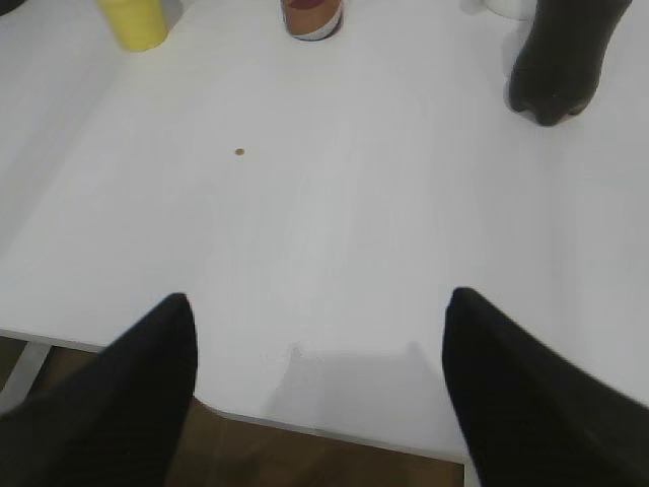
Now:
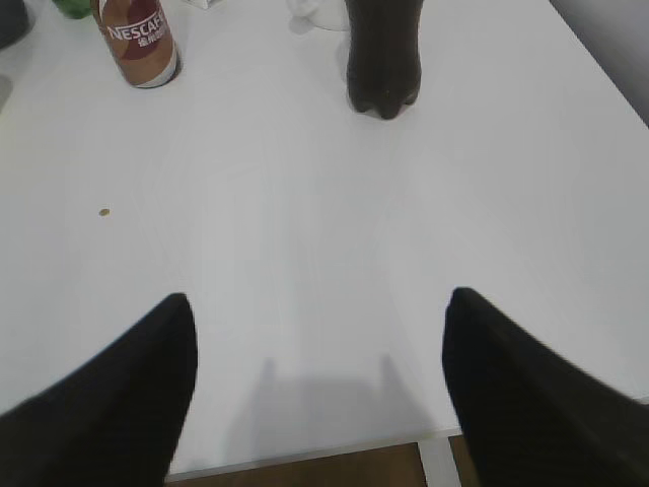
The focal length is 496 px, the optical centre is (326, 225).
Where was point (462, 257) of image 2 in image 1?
[591, 296]
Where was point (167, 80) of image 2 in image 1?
[325, 36]
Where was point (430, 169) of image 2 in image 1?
[578, 191]
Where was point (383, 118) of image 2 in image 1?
[541, 123]
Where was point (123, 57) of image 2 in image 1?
[290, 5]
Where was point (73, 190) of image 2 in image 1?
[216, 124]
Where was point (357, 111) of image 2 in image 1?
[513, 109]
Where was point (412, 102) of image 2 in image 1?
[578, 113]
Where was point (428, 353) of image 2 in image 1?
hidden
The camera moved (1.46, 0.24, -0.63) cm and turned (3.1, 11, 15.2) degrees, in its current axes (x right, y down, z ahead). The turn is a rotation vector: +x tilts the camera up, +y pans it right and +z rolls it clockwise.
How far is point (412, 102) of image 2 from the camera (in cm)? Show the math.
In image 1: (578, 113)
Lens distortion: small
Corrected for the turn = (578, 113) rotated by (-3.1, -11, -15.2) degrees = (435, 102)
Shift in x = 435 − 412 = 23 px
Pixels from centre = 435 − 326 = 109 px
Depth = (focal length × move right − pixels from centre × move ahead) / shift = (496 × 1.46 − 109 × (-0.63)) / 23 = (724.16 − (-68.67)) / 23 = 792.83 / 23 = 34.5 cm
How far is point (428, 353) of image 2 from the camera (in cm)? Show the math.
In image 1: hidden, so can't triangulate
Depth ≈ 26.0 cm
